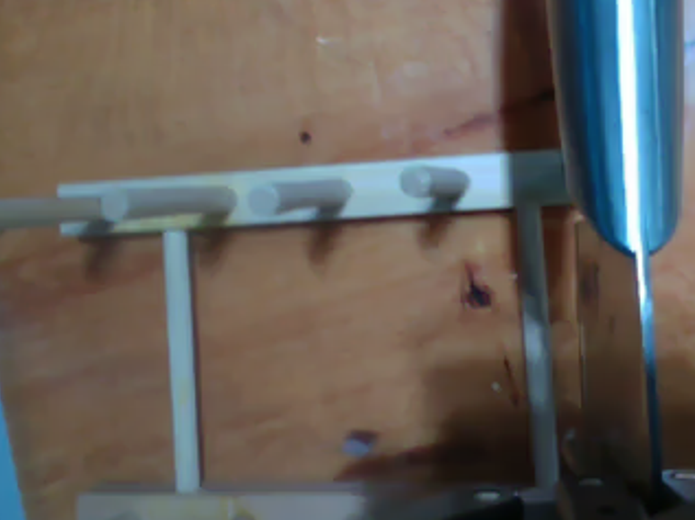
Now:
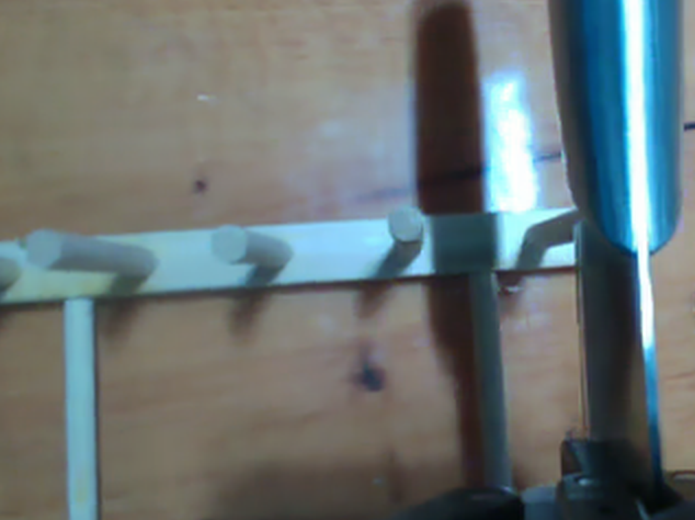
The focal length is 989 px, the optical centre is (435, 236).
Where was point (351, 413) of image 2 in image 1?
[465, 326]
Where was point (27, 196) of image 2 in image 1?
[159, 162]
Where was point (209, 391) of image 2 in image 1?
[334, 318]
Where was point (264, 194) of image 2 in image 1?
[360, 136]
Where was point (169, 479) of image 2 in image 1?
[310, 396]
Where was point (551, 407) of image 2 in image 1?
hidden
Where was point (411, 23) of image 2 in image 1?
out of view
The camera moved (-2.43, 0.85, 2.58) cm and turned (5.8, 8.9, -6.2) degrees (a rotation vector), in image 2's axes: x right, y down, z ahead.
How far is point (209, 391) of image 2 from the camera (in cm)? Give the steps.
Match in image 1: (334, 318)
Lens distortion: small
Corrected for the turn = (334, 318) rotated by (-5.8, -8.9, 6.2) degrees = (158, 403)
Shift in x = 158 - 209 = -51 px
Pixels from centre = 158 - 435 = -277 px
Depth = (focal length * move right - pixels from centre * move ahead) / shift = (989 * (-2.43) - (-277) * 2.58) / (-51) = (-2403.27 - (-714.66)) / (-51) = -1688.61 / (-51) = 33.1 cm
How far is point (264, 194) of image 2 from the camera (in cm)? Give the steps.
Match in image 1: (360, 136)
Lens distortion: small
Corrected for the turn = (360, 136) rotated by (-5.8, -8.9, 6.2) degrees = (210, 219)
Shift in x = 210 - 264 = -54 px
Pixels from centre = 210 - 435 = -225 px
Depth = (focal length * move right - pixels from centre * move ahead) / shift = (989 * (-2.43) - (-225) * 2.58) / (-54) = (-2403.27 - (-580.5)) / (-54) = -1822.77 / (-54) = 33.8 cm
